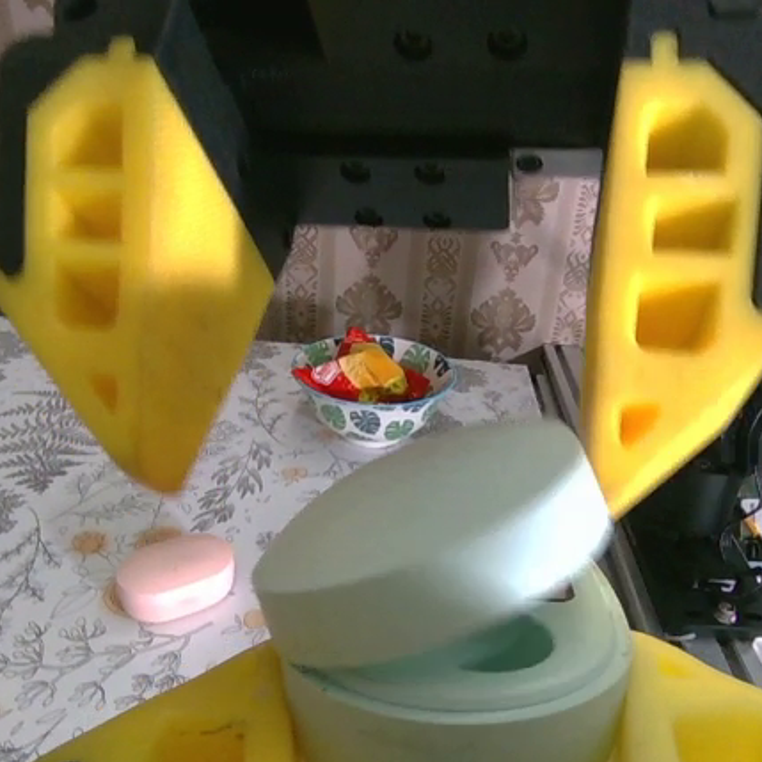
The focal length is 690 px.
<question>Is the pink case at <173, 578>'s width under 2.8 in?</question>
<answer>yes</answer>
<question>How far is the charging case at <446, 620> to the pink case at <173, 578>?</question>
<answer>about 13.0 in</answer>
